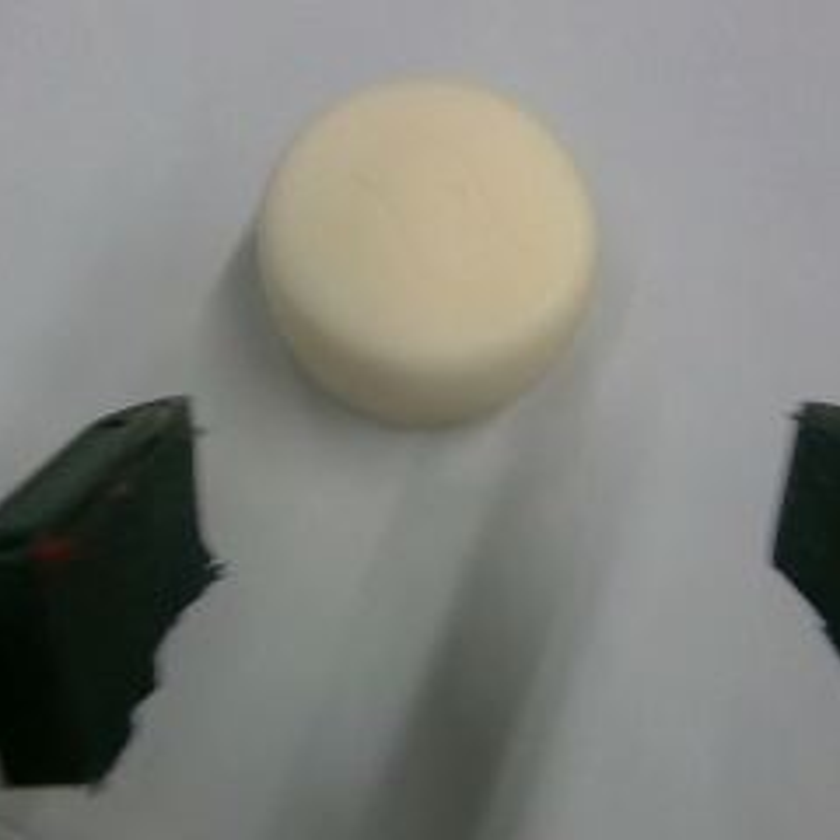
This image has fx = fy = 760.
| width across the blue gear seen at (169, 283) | Not found |
